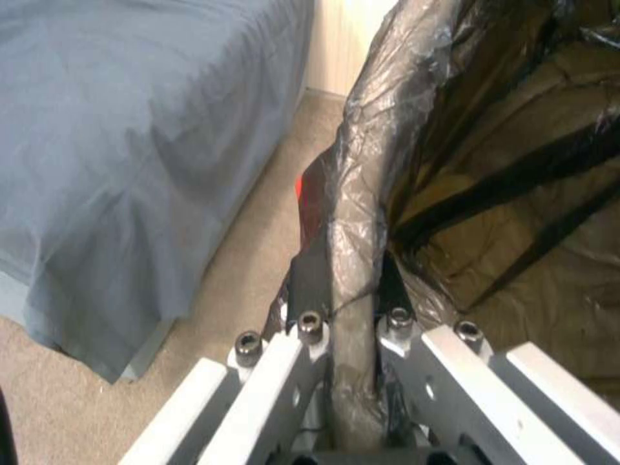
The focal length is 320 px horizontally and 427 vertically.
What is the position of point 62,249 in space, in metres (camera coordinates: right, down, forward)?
(-0.195, 0.007, 0.248)

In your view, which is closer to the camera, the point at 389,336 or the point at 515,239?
the point at 389,336

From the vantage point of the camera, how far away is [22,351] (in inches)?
20.38

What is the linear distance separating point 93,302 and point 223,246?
1.151 ft

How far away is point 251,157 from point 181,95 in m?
0.165

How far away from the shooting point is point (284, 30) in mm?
566

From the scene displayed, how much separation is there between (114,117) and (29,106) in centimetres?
8.2

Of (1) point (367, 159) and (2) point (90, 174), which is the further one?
(2) point (90, 174)

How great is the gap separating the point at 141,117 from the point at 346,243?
29.2 cm

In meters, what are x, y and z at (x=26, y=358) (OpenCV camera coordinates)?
(-0.464, 0.149, 0.513)

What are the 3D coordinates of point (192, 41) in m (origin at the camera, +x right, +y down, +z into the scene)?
(-0.155, -0.196, 0.418)

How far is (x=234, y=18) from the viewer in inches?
18.55

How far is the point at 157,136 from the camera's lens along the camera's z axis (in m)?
0.325

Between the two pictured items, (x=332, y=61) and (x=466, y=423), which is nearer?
(x=466, y=423)

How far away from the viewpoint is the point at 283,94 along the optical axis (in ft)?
1.954

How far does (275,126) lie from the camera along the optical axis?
582 mm

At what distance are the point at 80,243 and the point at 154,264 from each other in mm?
81

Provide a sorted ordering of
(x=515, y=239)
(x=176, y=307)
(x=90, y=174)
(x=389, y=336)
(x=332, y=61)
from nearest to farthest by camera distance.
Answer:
(x=389, y=336)
(x=515, y=239)
(x=90, y=174)
(x=176, y=307)
(x=332, y=61)

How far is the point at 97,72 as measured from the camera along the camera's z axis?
355mm

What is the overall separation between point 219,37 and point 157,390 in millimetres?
410

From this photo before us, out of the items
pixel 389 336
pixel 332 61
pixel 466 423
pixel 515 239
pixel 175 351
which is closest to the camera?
pixel 466 423

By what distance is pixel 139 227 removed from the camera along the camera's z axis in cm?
30.4

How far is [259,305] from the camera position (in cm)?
57.6
